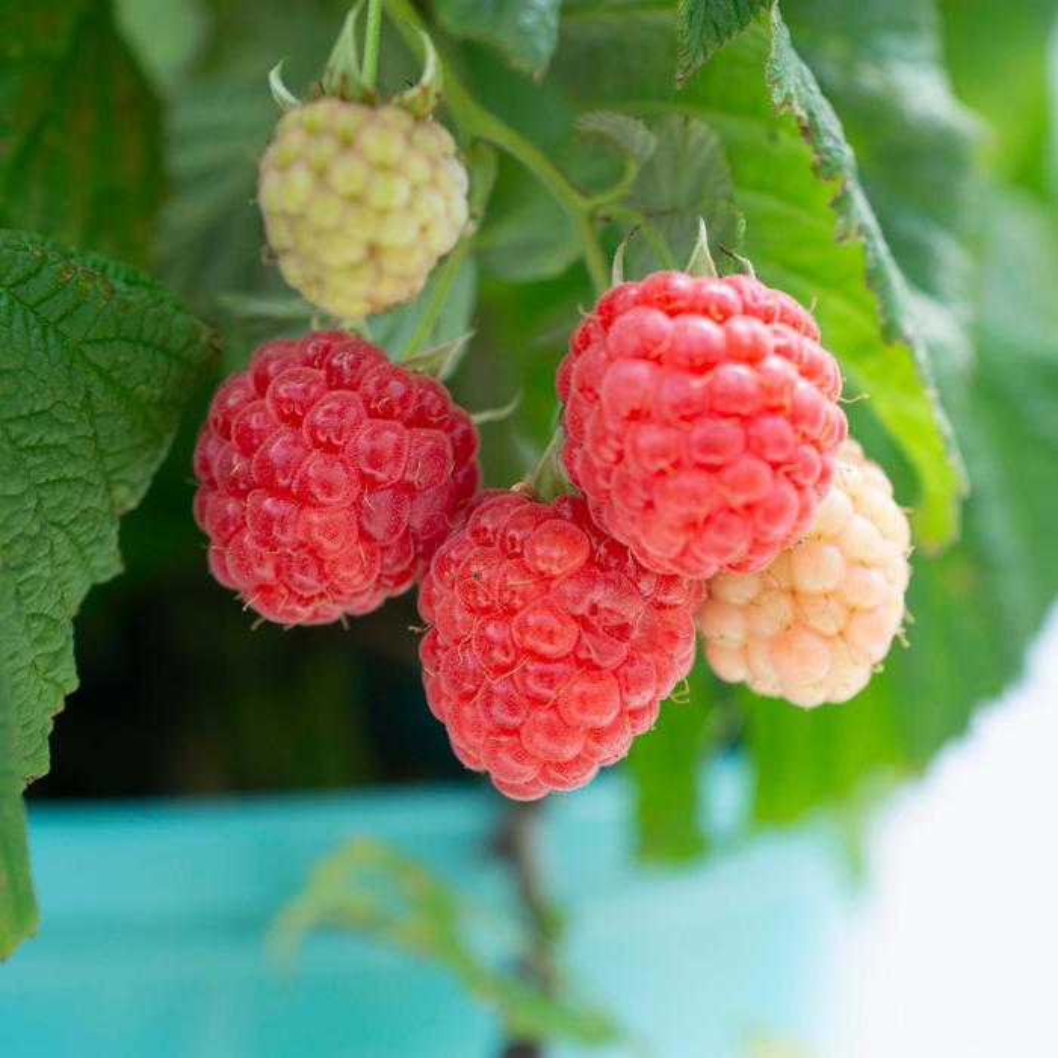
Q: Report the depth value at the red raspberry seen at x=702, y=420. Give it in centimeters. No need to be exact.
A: approx. 15 centimeters
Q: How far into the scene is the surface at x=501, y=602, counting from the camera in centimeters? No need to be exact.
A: approx. 16 centimeters
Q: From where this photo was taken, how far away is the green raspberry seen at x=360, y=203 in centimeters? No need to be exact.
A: approx. 15 centimeters
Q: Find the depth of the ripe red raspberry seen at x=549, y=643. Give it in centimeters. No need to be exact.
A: approx. 16 centimeters
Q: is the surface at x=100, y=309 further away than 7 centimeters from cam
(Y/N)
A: Y
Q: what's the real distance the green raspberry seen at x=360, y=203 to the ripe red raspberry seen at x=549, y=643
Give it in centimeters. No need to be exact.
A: approx. 3 centimeters
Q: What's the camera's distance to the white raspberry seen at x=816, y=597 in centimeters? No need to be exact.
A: approx. 17 centimeters
